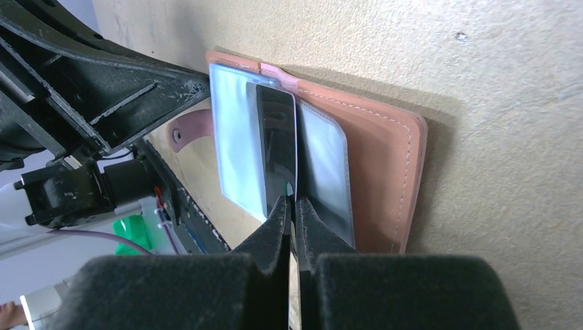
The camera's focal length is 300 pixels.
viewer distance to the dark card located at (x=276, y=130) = 14.7 cm
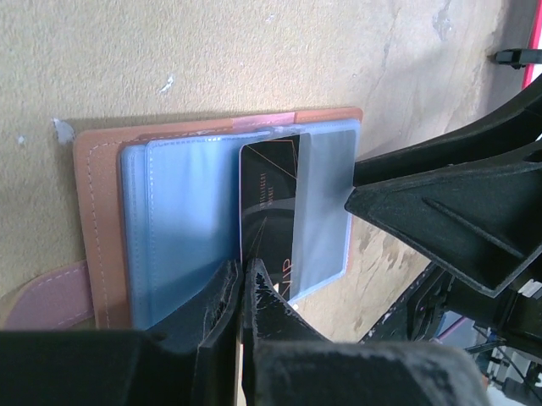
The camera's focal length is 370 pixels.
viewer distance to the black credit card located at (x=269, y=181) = 15.6 cm
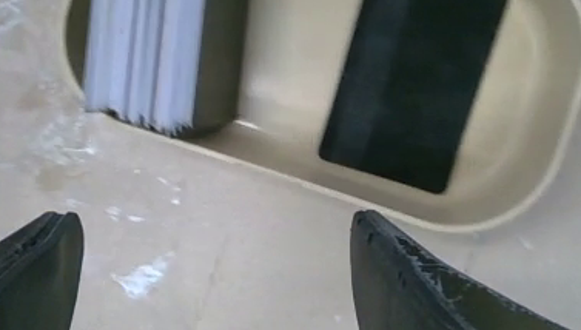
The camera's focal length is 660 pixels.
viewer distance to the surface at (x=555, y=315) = 28.2 cm
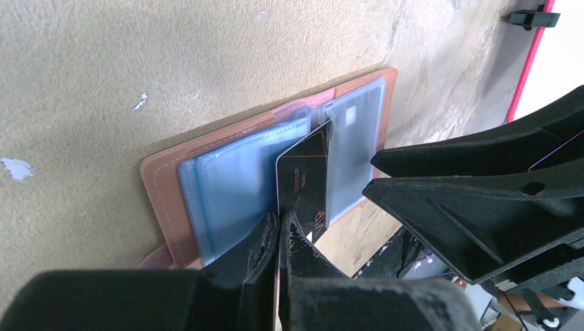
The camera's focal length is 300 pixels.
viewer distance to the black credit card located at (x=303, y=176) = 15.6 cm
